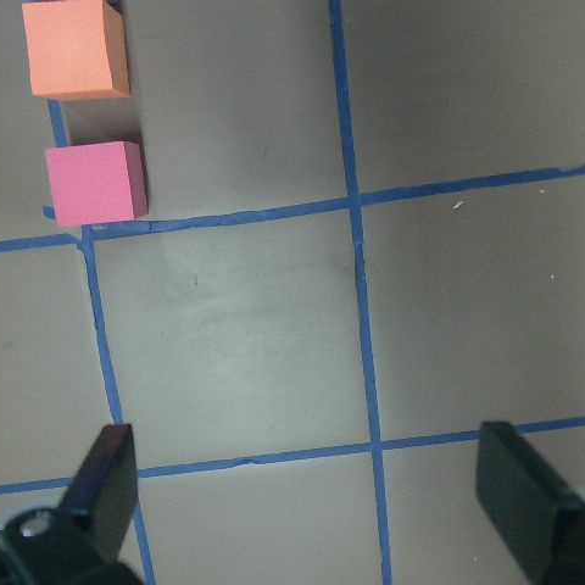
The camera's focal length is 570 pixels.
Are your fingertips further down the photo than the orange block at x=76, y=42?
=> yes
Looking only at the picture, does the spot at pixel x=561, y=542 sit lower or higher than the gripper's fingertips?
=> lower
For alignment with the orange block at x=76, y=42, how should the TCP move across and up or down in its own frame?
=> 15.3 centimeters to the left, 16.1 centimeters up
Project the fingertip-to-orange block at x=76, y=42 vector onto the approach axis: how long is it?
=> 28.3 centimeters
